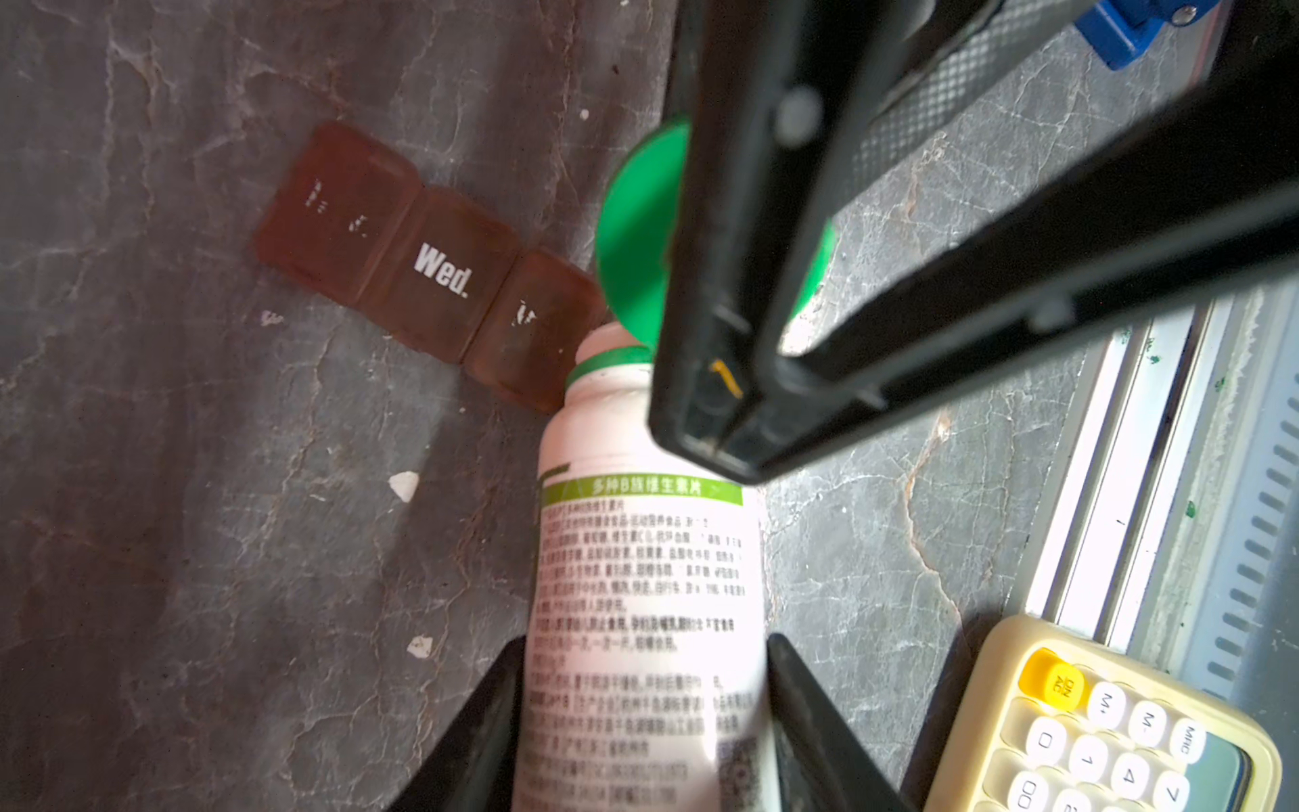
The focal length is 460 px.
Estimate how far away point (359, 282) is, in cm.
11.9
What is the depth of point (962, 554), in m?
0.184
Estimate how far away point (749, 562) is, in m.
0.086
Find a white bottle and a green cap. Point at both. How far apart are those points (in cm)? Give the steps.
White bottle: at (647, 708), depth ≈ 6.9 cm
Green cap: at (638, 218), depth ≈ 7.2 cm
Gap in the image plane ≈ 7.0 cm
Depth gap = 7.2 - 6.9 = 0.3 cm
Total distance = √(gap in the image plane² + depth gap²) = √(7.0² + 0.3²) = 7.0 cm
